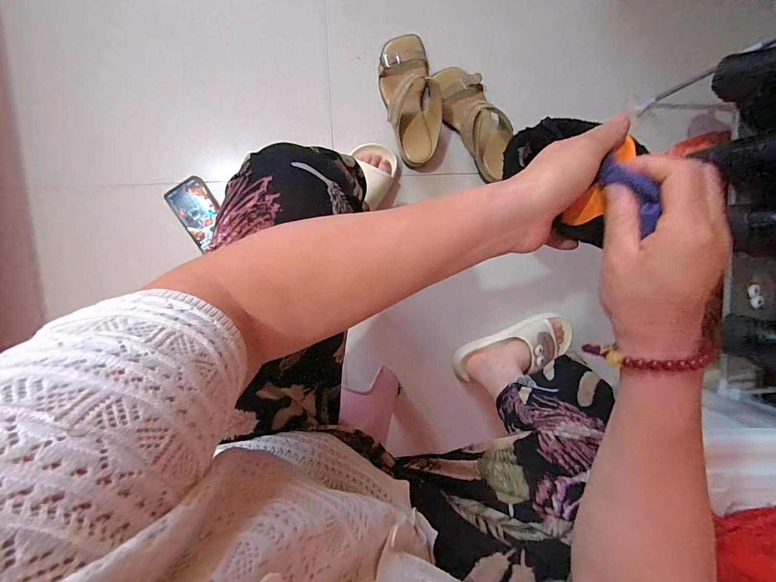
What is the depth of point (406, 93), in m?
0.632
